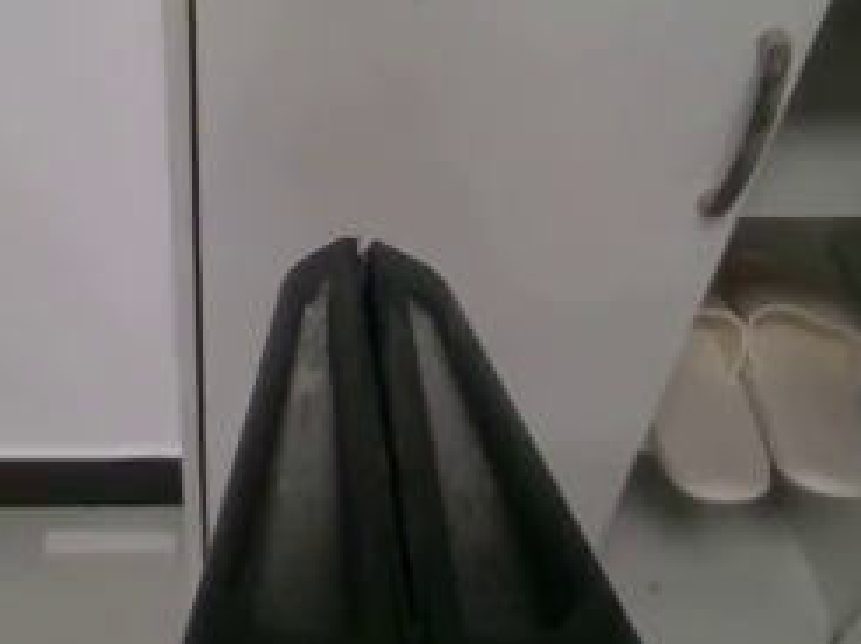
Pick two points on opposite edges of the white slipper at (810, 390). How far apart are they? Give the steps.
Actual size ≈ 9.0 cm
Endpoints: (749, 398), (860, 384)
Size in the image = √((860 − 749)² + (398 − 384)²) = 112 px
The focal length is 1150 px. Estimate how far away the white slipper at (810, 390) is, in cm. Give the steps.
Depth = focal length × actual size / size in the image = 1150 × 9.0 / 112 = 92.4 cm
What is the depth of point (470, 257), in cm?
59.4
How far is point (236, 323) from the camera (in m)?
0.617
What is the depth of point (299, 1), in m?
0.474
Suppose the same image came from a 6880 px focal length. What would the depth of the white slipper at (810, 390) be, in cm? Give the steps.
Depth = focal length × actual size / size in the image = 6880 × 9.0 / 112 = 552.9 cm
